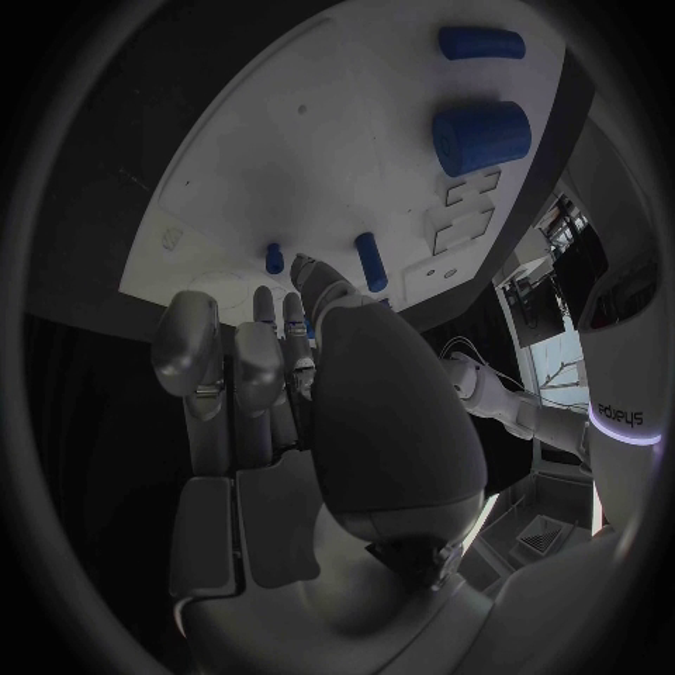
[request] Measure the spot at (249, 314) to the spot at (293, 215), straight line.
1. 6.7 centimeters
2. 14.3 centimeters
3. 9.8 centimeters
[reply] 2
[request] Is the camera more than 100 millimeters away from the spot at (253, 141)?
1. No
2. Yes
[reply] 1
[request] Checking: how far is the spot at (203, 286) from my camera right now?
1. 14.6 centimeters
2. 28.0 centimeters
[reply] 1
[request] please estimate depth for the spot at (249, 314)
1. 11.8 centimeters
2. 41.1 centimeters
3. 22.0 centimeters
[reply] 3
